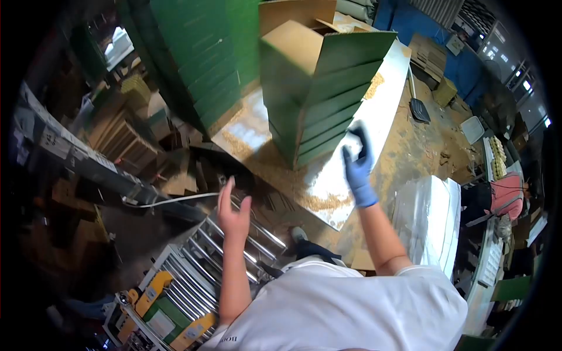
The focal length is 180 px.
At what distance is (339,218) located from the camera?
0.728m

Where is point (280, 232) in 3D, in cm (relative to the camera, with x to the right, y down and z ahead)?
(-0.9, 50.1, 140.0)

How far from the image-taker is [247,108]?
3.067 ft

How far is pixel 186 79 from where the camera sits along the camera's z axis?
492 millimetres

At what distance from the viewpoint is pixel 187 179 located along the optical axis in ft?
3.183

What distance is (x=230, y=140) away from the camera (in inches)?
33.22

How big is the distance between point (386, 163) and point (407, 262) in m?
1.682

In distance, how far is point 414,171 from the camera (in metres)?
1.731

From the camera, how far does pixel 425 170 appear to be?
5.671 feet

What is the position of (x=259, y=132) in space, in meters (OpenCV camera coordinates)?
(-0.113, -0.189, 0.882)

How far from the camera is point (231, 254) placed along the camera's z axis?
1.239ft

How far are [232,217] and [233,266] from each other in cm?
12.8

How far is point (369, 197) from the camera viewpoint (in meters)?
0.385

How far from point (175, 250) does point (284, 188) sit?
2.068 ft

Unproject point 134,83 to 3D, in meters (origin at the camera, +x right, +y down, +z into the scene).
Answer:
(-1.919, -1.135, 1.527)

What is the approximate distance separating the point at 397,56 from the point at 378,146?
4.972ft
